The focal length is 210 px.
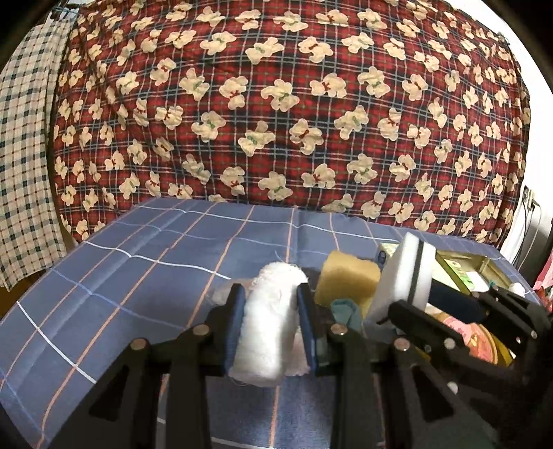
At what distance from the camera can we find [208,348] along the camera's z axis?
0.071m

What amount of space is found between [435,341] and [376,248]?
31.7 centimetres

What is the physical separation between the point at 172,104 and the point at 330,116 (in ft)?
1.128

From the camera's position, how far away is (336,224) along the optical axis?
437 millimetres

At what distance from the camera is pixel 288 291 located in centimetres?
11.8

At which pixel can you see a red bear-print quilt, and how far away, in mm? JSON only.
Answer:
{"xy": [276, 121], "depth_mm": 381}

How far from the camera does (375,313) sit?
0.135 m

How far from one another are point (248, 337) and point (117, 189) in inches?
24.77

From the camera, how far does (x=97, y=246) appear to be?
0.877 ft

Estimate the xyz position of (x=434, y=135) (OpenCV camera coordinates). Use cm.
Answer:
(40.1, -24.8, 35.7)

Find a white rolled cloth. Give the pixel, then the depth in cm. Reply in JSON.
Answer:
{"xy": [266, 327], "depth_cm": 10.2}

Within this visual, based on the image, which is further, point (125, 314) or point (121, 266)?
point (121, 266)

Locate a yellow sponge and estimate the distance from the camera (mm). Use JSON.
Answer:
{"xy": [349, 282], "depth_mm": 195}

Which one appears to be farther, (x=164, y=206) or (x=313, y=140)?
(x=164, y=206)

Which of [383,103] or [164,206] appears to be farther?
[164,206]

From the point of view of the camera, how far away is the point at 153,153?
0.453 metres

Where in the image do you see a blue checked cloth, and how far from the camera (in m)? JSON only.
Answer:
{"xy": [138, 276], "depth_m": 0.229}

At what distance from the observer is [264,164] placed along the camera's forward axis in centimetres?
43.4

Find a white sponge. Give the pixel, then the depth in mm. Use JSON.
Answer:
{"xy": [404, 272], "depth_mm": 113}

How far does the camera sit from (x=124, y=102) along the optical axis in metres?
0.357

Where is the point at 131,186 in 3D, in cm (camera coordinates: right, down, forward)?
(-40.3, -14.4, 50.7)

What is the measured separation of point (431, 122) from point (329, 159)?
0.297m
